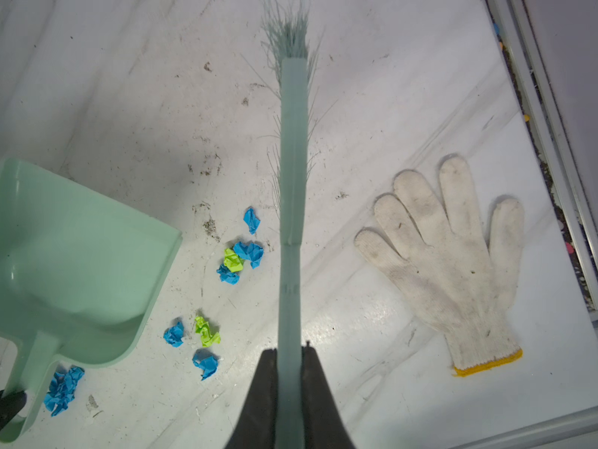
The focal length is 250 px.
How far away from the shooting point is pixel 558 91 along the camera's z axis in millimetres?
259

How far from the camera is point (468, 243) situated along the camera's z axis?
0.900 ft

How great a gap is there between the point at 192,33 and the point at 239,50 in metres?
0.06

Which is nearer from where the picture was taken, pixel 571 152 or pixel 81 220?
pixel 81 220

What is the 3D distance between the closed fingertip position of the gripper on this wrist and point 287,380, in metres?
0.02

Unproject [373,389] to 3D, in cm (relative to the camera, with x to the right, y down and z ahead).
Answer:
(8.6, 17.9, 30.4)

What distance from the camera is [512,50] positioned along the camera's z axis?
0.851ft

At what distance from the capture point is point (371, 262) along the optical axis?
11.13 inches

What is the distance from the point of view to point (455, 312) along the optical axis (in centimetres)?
27.9

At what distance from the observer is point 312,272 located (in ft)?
0.96

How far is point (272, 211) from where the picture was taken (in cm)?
28.8

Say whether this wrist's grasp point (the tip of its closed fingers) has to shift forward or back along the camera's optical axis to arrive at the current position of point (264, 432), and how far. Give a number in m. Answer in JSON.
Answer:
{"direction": "back", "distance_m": 0.035}

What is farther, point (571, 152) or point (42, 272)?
point (571, 152)

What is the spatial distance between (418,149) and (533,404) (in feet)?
0.95

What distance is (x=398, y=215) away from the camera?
0.905ft

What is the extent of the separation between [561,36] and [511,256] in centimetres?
20.6

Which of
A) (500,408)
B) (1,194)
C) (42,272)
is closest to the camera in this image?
(1,194)

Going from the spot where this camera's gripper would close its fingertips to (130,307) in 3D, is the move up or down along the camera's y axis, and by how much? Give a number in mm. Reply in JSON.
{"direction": "down", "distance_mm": 24}

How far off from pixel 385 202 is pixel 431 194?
4.7cm

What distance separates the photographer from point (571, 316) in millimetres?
282

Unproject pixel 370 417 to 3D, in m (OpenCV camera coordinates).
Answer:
(0.083, 0.212, 0.308)

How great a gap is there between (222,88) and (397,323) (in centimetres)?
31.6

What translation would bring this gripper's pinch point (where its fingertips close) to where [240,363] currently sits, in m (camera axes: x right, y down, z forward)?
(-0.067, 0.112, 0.215)

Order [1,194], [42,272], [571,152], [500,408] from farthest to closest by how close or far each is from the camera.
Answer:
1. [500,408]
2. [571,152]
3. [42,272]
4. [1,194]

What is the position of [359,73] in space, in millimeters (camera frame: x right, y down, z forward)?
(63, -150, 267)

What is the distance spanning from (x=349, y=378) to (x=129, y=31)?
454mm
